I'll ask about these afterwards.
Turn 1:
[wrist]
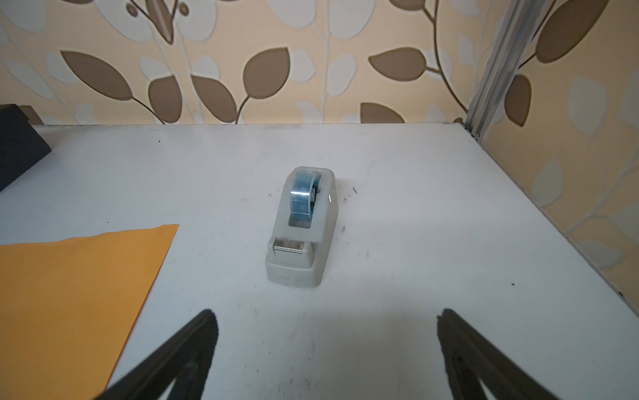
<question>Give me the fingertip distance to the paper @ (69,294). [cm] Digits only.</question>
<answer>26.2</answer>
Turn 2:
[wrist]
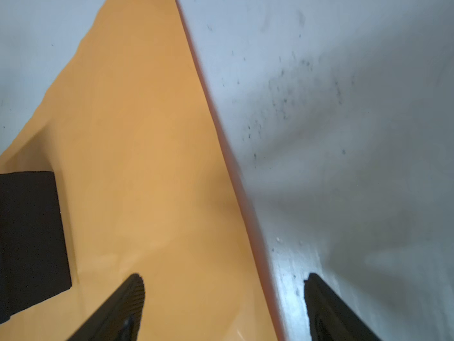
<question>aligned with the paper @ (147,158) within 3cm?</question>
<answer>No.</answer>
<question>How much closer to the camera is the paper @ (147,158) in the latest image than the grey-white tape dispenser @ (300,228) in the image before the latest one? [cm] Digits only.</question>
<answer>4.9</answer>
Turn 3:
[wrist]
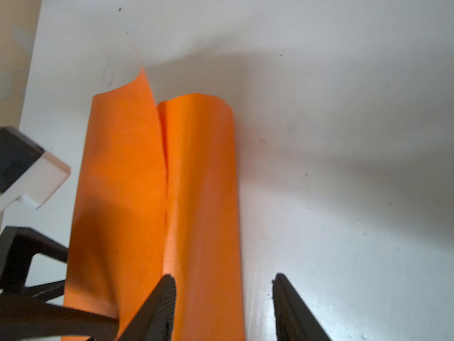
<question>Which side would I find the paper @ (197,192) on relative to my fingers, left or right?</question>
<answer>left</answer>
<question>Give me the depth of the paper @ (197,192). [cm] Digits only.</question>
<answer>15.1</answer>
